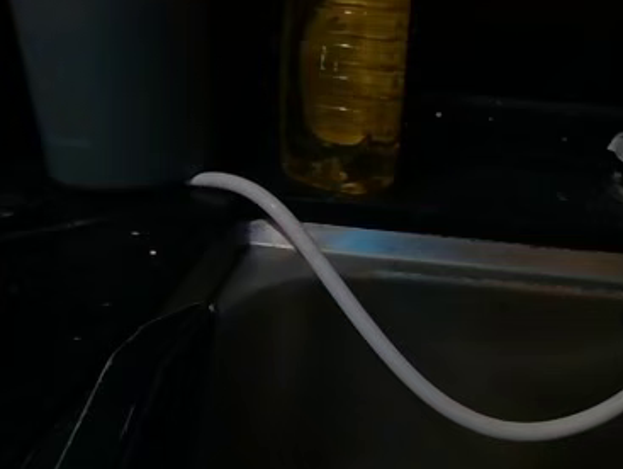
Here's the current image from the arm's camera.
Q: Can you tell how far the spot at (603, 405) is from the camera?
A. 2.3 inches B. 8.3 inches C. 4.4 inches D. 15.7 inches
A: D
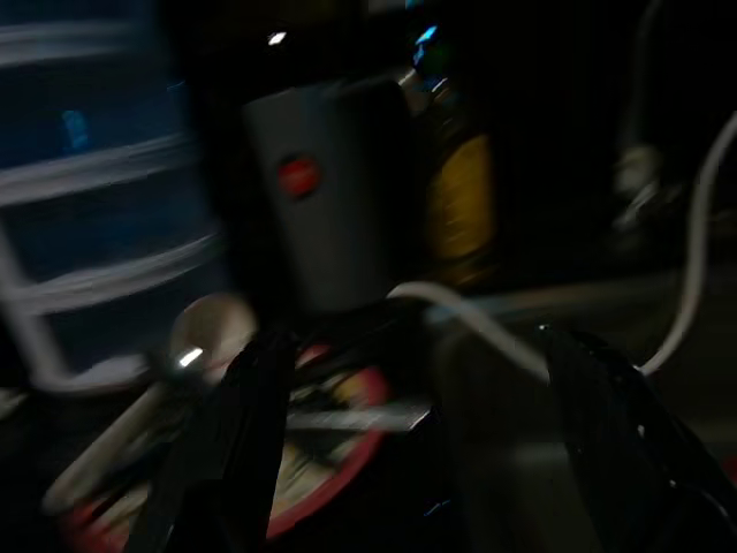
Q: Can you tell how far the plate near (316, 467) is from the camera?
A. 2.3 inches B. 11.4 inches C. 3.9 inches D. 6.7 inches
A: B
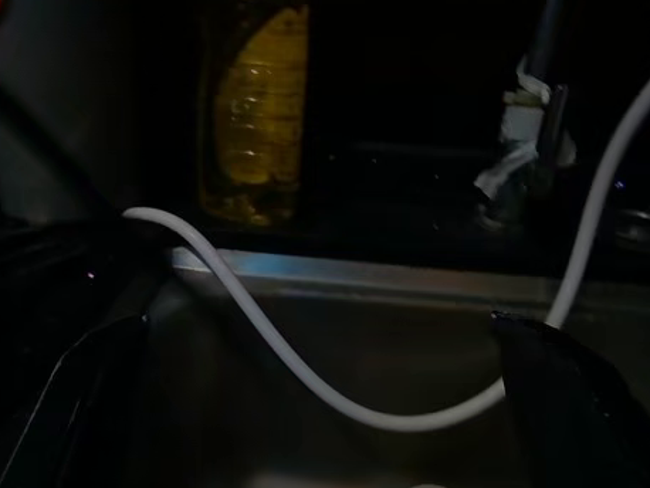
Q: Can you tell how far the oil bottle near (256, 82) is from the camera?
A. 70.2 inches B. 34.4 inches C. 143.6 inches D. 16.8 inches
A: D
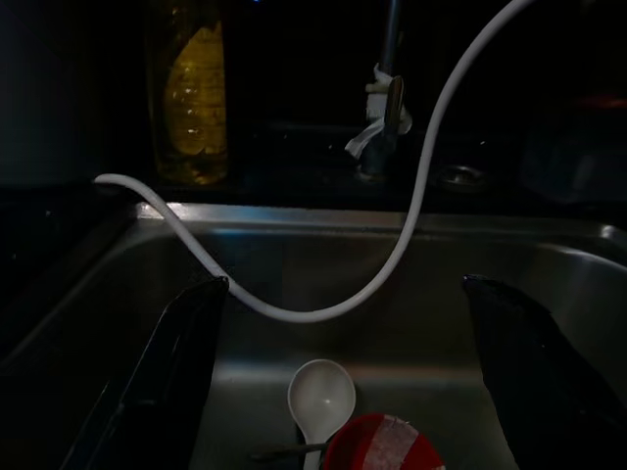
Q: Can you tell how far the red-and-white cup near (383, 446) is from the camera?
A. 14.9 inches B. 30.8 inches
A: A
